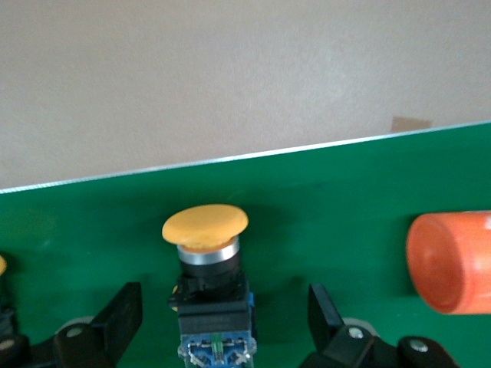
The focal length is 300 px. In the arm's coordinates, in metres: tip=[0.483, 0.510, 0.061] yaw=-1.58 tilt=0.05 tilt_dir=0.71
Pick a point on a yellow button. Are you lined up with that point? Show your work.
Yellow button: pixel (205, 268)
Going straight down, the gripper lands at: (227, 293)
Offset right in the image ≈ -0.008 m
Offset up in the image ≈ 0.023 m
Image right, in the arm's axes = (cos(yaw), sin(yaw)) = (cos(-1.58), sin(-1.58)) = (-0.009, -1.000)
Image up, in the arm's axes = (-sin(yaw), cos(yaw)) = (1.000, -0.009)
Move = offset right · image right + offset up · image up = -0.008 · (-0.009, -1.000) + 0.023 · (1.000, -0.009) = (0.023, 0.008) m
New position = tip + move = (0.483, 0.510) + (0.023, 0.008) = (0.506, 0.518) m
Length of the move = √(0.023² + 0.008²) = 0.024 m
Lined up (within 0.02 m)? 0.024 ≥ 0.02, so no
